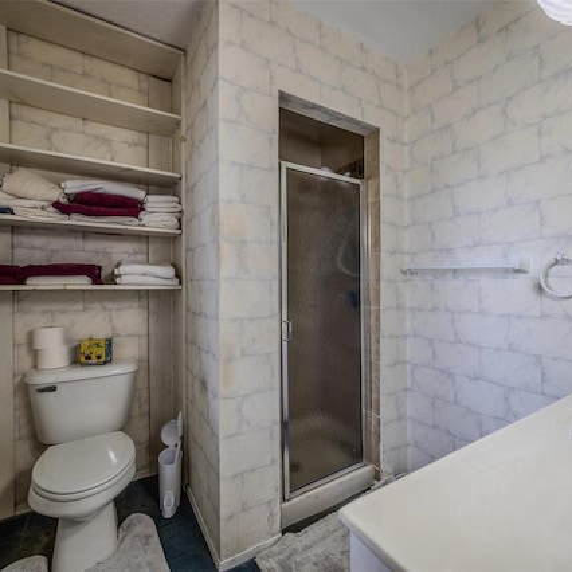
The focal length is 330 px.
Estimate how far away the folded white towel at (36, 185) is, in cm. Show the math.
Endpoints: (3, 176), (63, 196)
Real size ≈ 30.8 cm
Apparent size = √((63 − 3)² + (196 − 176)²) = 63 px
Depth = focal length × real size / apparent size = 330 × 30.8 / 63 = 161.3 cm
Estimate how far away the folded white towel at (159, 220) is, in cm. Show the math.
Endpoints: (139, 218), (179, 221)
Real size ≈ 23.2 cm
Apparent size = √((179 − 139)² + (221 − 218)²) = 40 px
Depth = focal length × real size / apparent size = 330 × 23.2 / 40 = 191.4 cm
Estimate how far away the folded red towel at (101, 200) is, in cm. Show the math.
Endpoints: (71, 195), (141, 205)
Real size ≈ 36.8 cm
Apparent size = √((141 − 71)² + (205 − 195)²) = 71 px
Depth = focal length × real size / apparent size = 330 × 36.8 / 71 = 171.0 cm
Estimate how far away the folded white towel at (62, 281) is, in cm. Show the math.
Endpoints: (24, 280), (92, 280)
Real size ≈ 33.6 cm
Apparent size = 92 − 24 = 68 px
Depth = focal length × real size / apparent size = 330 × 33.6 / 68 = 163.1 cm
